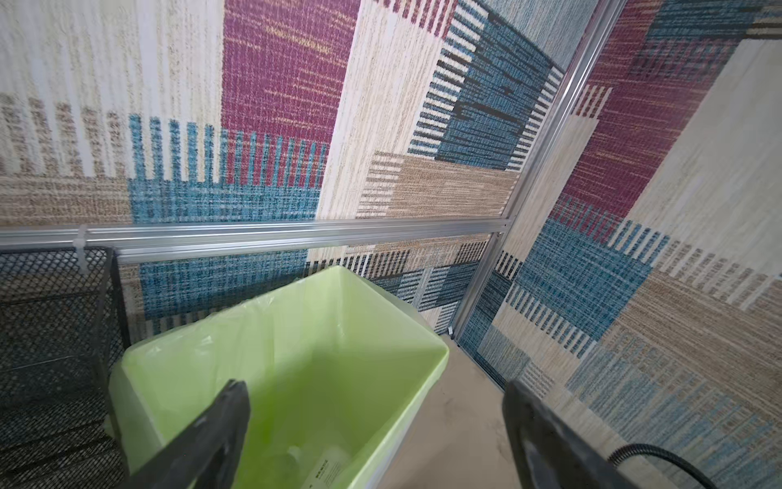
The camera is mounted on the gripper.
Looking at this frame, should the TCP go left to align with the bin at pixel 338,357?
Yep
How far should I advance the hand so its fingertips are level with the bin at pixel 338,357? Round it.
Approx. 28 centimetres
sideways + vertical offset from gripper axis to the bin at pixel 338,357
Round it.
6 centimetres to the left, then 30 centimetres down
